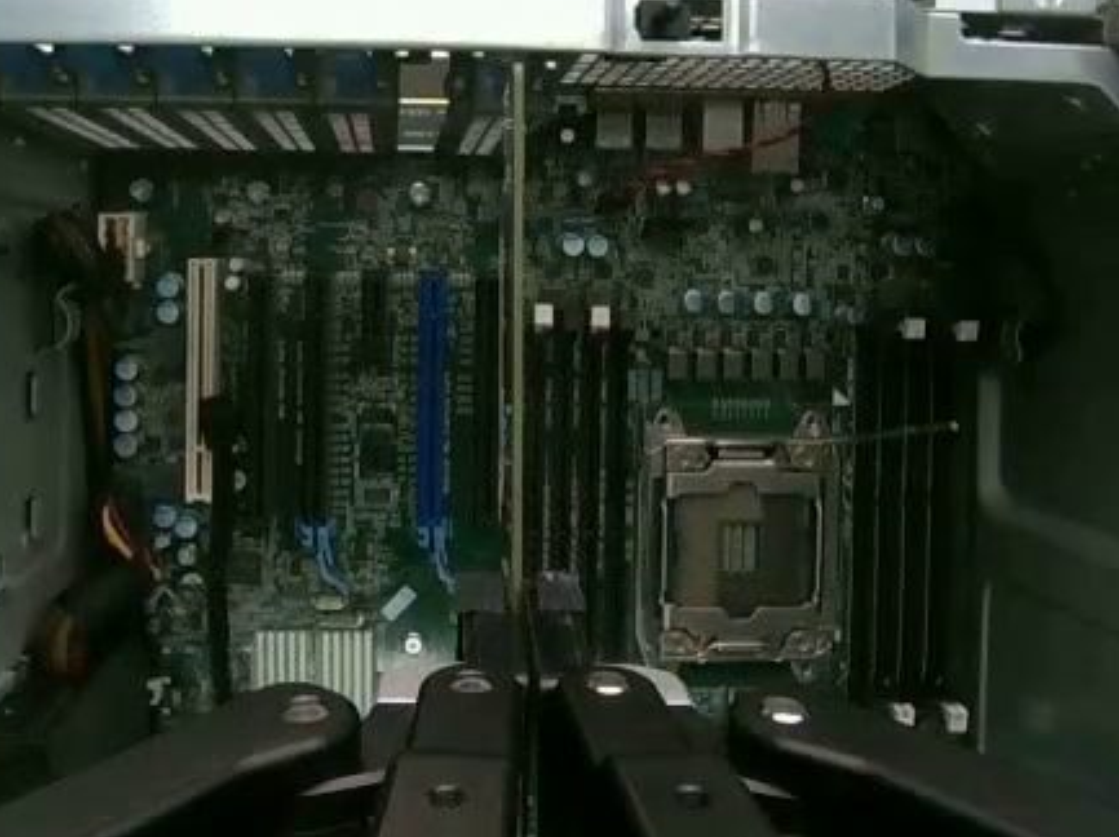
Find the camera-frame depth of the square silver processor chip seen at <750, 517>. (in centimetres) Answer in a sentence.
The depth of the square silver processor chip seen at <750, 517> is 37.7 cm.
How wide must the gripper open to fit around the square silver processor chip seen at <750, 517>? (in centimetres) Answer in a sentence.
The true width of the square silver processor chip seen at <750, 517> is 6.6 cm.
